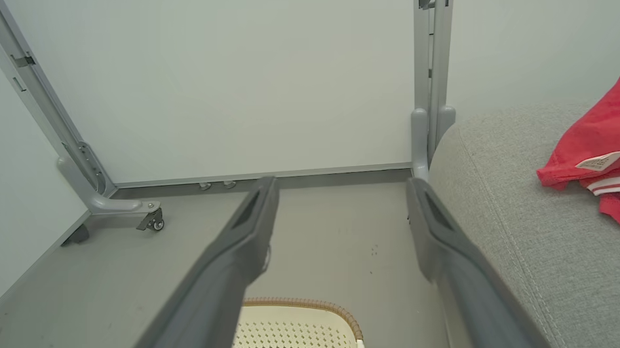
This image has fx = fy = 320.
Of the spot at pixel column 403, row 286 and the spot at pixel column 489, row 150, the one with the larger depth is the spot at pixel column 403, row 286.
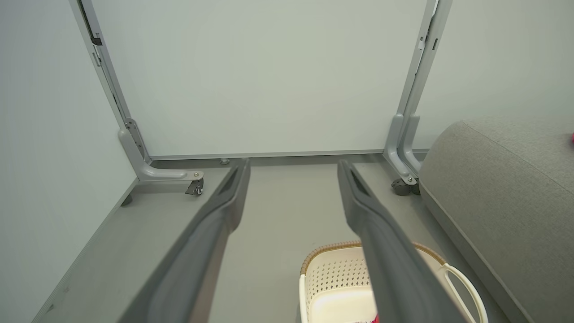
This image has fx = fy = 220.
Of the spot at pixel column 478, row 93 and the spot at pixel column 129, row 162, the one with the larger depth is the spot at pixel column 478, row 93.
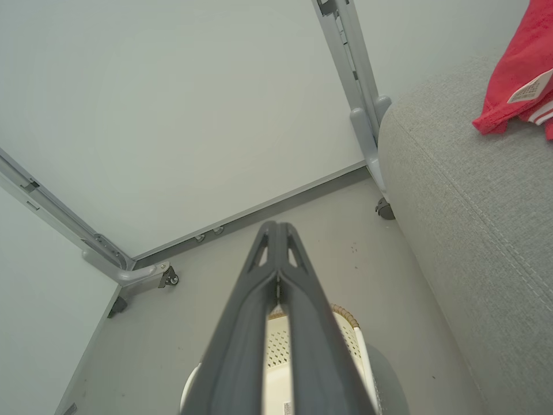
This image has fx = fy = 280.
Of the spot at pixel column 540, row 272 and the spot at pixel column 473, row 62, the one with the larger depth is the spot at pixel column 473, row 62.
